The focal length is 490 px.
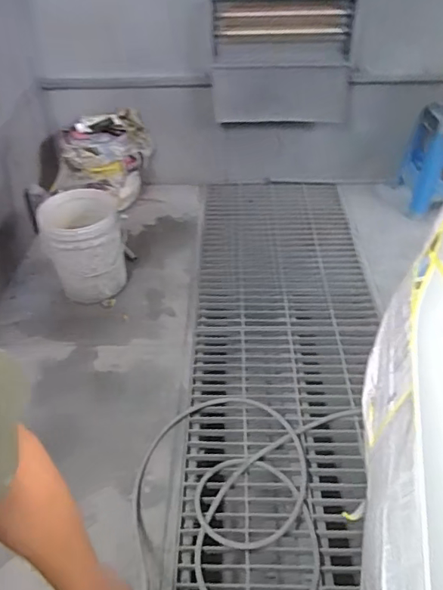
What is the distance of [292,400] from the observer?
1587 millimetres

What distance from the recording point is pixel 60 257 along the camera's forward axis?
5.632 ft

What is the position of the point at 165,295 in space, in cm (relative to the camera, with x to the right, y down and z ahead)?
(-21.4, 0.3, 189.5)

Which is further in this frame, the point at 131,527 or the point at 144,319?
the point at 144,319

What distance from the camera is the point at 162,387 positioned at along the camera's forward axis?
161.0 cm

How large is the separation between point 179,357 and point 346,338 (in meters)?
0.60

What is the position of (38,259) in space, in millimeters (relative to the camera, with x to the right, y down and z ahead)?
(-738, -143, 1972)

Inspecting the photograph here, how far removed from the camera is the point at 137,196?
227.5 cm

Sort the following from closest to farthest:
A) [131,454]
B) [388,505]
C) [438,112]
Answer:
[388,505] < [131,454] < [438,112]

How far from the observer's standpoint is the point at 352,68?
217.2cm

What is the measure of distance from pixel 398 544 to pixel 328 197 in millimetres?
1961

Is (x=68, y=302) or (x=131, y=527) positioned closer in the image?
(x=131, y=527)

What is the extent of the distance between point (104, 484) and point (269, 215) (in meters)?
1.51

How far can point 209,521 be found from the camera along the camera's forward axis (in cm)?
130.7

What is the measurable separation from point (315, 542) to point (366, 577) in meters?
0.41

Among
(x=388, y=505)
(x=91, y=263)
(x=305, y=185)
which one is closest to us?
(x=388, y=505)

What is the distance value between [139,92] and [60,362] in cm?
121.3

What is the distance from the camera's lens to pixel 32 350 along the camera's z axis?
5.505ft

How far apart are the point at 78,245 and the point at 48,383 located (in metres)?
0.46

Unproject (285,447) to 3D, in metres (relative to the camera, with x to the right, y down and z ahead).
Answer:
(0.188, 0.449, 1.454)

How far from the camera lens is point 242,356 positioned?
1.74 metres

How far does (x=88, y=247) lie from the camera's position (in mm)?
1663

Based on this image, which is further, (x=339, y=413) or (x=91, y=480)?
(x=339, y=413)
